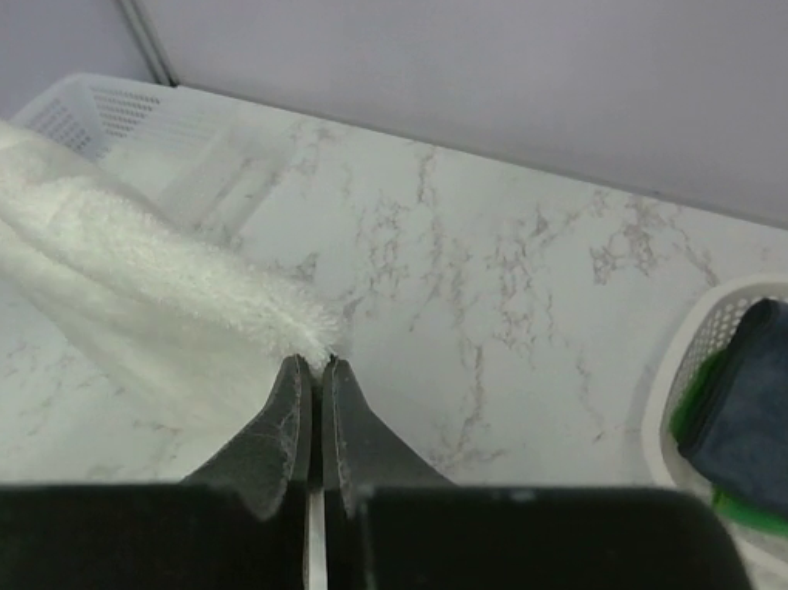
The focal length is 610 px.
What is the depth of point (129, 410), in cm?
65.1
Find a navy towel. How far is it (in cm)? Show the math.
Location: (754, 437)
Edge pixels: (751, 308), (751, 504)
Size in pixels = 504 - 308 = 196 px
True size ≈ 15.8 cm
Depth = focal length * true size / size in pixels = 610 * 15.8 / 196 = 49.2 cm
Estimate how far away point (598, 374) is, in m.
0.563
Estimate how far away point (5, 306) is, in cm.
78.9
